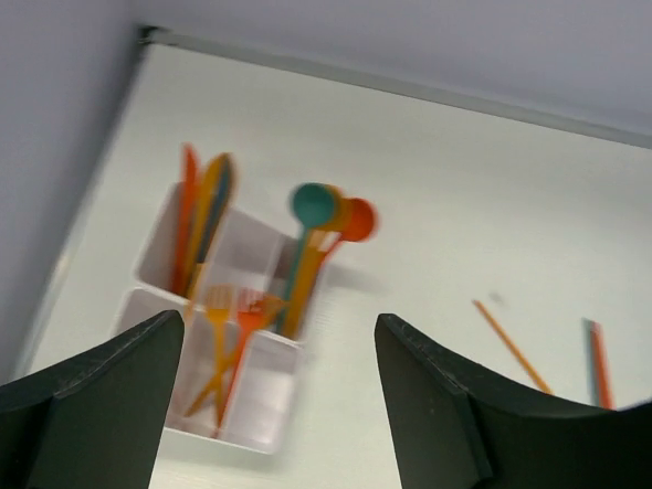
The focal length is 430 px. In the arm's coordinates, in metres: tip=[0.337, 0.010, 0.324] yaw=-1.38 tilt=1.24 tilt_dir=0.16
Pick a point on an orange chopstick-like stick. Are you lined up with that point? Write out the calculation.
Orange chopstick-like stick: pixel (505, 339)
Spot straight below the gripper: (262, 394)
Error right in the image ≈ 0.267 m
Error up in the image ≈ 0.063 m
Image right, in the arm's axes = (cos(yaw), sin(yaw)) = (cos(-1.38), sin(-1.38)) = (0.190, -0.982)
Image up, in the arm's axes = (-sin(yaw), cos(yaw)) = (0.982, 0.190)
Move = error right * image right + error up * image up = 0.267 * (0.190, -0.982) + 0.063 * (0.982, 0.190) = (0.113, -0.250) m
New position = tip + move = (0.337, 0.010) + (0.113, -0.250) = (0.450, -0.240) m
Length of the move = sqrt(0.113^2 + (-0.250)^2) = 0.274 m
Lined up (within 0.02 m)? 0.274 >= 0.02, so no
